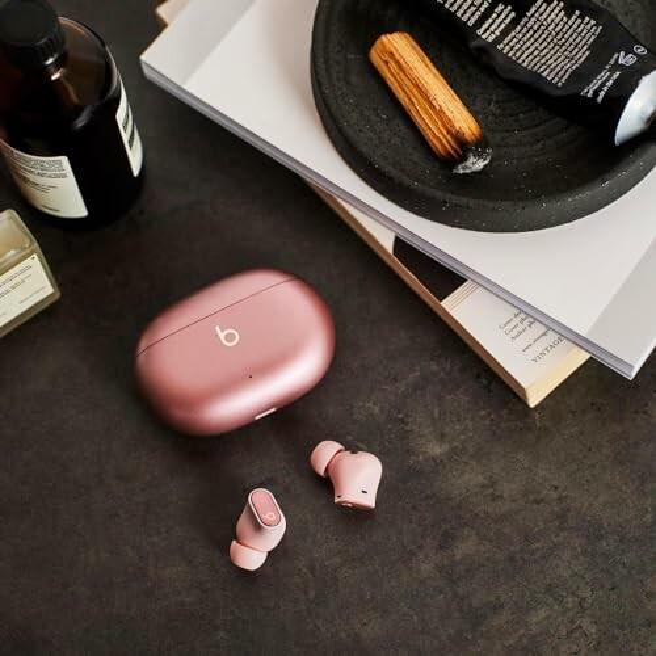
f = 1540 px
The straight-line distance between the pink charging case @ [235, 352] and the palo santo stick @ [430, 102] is 11.3cm.
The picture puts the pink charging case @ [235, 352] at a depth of 54.1cm.
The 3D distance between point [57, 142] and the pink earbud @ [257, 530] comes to 15.0cm.
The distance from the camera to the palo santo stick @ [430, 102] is 54.8cm.
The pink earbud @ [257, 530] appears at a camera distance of 53.7cm.
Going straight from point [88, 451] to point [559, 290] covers 18.1cm.
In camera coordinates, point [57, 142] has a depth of 52.3cm.
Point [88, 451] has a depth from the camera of 56.3cm.
